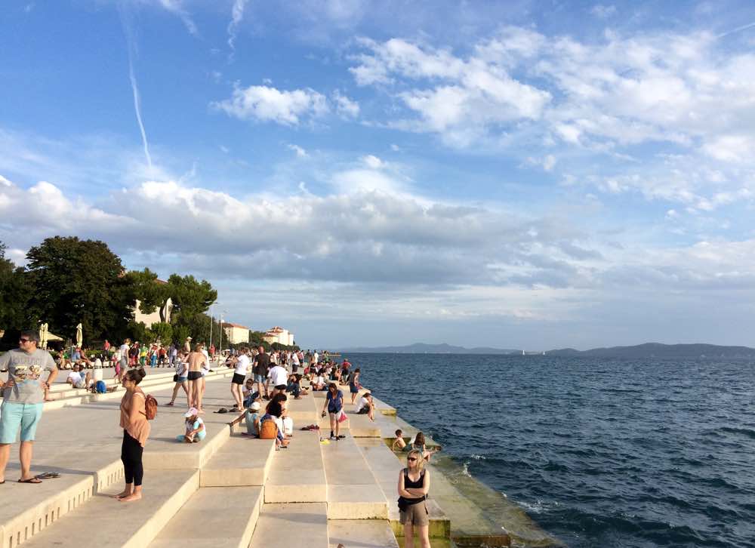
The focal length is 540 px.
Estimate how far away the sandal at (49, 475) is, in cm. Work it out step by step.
Edges: (35, 476), (60, 474)
Real size ≈ 27.6 cm
Size in pixels = √((60 - 35)² + (476 - 474)²) = 25 px
Depth = focal length × real size / size in pixels = 540 × 27.6 / 25 = 596.2 cm
